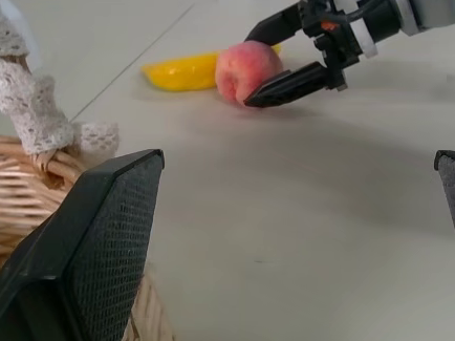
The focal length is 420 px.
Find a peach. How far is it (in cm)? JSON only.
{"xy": [244, 65], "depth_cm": 36.5}
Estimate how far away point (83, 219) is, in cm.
6.6
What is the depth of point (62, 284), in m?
0.058
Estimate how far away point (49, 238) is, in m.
0.063
